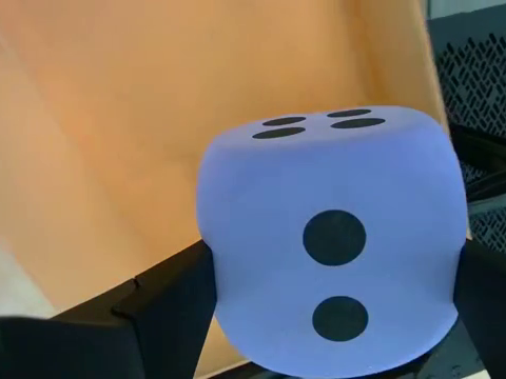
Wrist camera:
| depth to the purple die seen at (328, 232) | 9.0cm |
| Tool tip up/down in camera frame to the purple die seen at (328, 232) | Up |
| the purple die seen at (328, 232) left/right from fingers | Left 0.3cm |
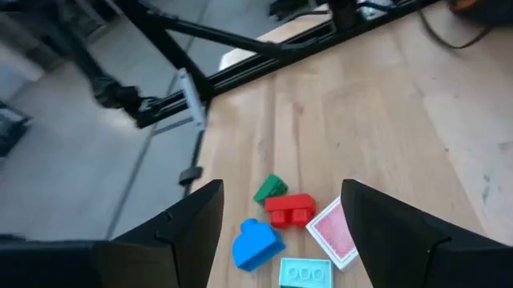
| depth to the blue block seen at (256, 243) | 33.4cm |
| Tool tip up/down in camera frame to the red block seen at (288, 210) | Down |
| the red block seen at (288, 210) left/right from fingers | Right 3.1cm |
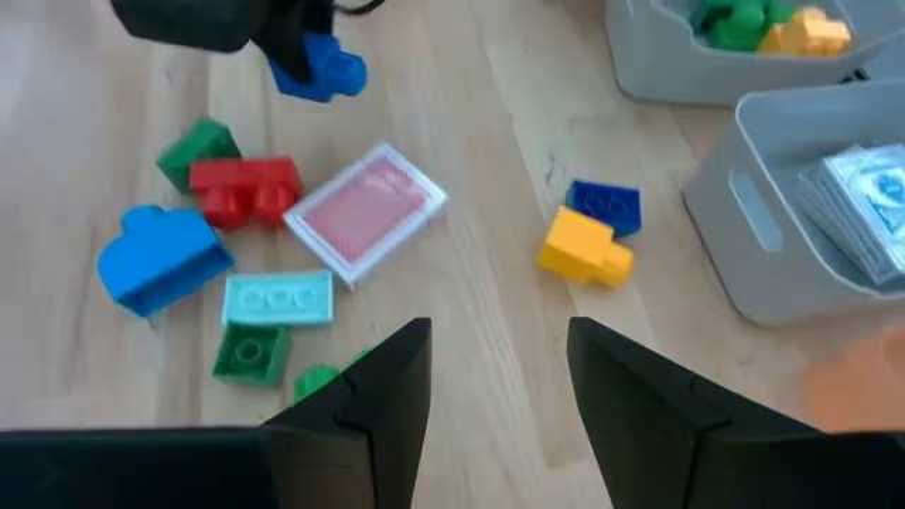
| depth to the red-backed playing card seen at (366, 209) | 30.5cm |
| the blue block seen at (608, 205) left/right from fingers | Right 9.5cm |
